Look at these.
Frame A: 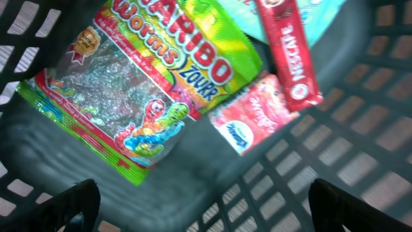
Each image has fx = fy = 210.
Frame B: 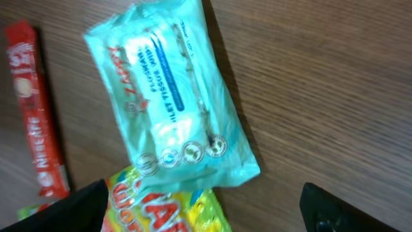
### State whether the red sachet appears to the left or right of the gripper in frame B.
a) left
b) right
a

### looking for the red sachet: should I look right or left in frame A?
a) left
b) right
b

